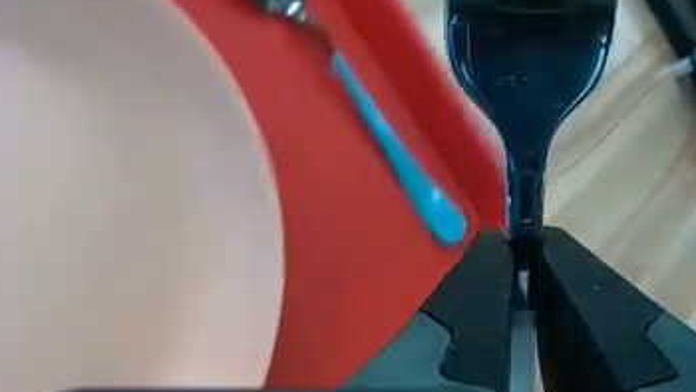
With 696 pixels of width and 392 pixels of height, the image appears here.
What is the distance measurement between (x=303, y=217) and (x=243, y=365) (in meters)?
0.08

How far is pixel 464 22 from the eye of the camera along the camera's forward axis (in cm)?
9.4

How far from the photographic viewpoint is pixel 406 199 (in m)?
0.33

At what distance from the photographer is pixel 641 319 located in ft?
0.23

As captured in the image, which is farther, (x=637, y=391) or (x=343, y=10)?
(x=343, y=10)

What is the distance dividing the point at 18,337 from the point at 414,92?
0.20 metres

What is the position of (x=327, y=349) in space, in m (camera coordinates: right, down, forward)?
(-0.008, 0.066, 0.292)

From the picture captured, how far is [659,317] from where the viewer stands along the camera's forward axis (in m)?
0.07

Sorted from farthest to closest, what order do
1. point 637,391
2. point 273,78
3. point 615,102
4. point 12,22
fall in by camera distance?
point 615,102 → point 273,78 → point 12,22 → point 637,391

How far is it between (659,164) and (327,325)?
0.918 feet

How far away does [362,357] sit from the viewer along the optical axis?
298mm

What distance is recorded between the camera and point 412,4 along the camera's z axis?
363mm

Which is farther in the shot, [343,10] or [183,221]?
[343,10]

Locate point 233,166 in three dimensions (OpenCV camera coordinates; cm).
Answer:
(-4.3, -1.2, 26.2)

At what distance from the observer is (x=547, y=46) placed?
0.09m

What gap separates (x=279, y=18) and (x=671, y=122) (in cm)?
30.7

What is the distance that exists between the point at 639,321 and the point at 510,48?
0.04 meters

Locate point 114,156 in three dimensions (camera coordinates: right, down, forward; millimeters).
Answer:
(-86, -16, 263)

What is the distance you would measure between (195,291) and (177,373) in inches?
1.16

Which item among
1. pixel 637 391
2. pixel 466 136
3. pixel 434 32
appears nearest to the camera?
pixel 637 391

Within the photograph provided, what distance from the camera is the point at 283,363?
0.925ft

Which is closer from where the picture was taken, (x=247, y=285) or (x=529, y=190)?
(x=529, y=190)

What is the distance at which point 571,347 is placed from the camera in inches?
2.97
